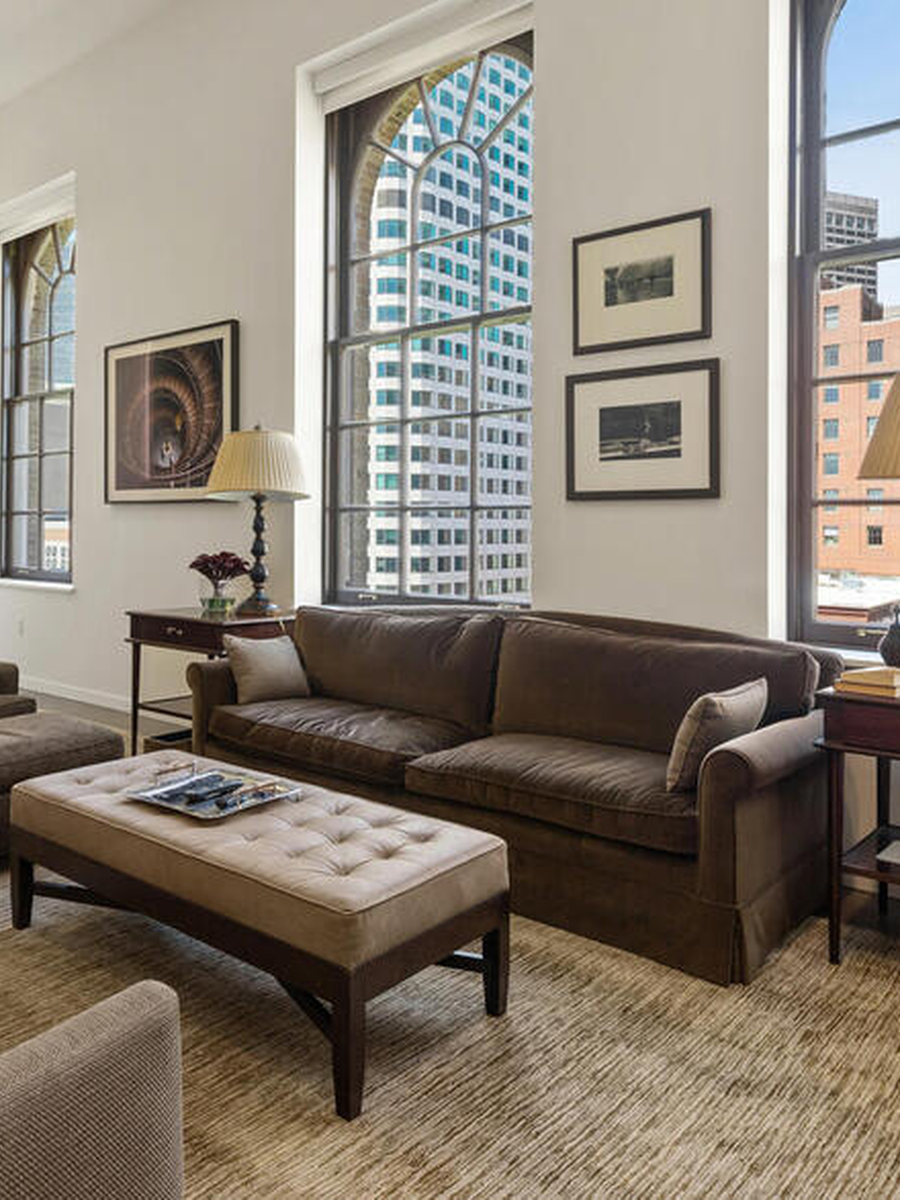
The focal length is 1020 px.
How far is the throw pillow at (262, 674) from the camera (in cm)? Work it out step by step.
Endpoints: (229, 669), (304, 670)
Real size ≈ 28.1 cm
Apparent size = sqrt((304 - 229)^2 + (670 - 669)^2) = 75 px
Distance from the camera = focal length * real size / apparent size = 1020 * 28.1 / 75 = 382.2 cm
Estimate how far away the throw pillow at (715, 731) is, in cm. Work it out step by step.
Endpoints: (664, 780), (768, 682)
Real size ≈ 34.8 cm
Apparent size = sqrt((768 - 664)^2 + (780 - 682)^2) = 143 px
Distance from the camera = focal length * real size / apparent size = 1020 * 34.8 / 143 = 248.2 cm
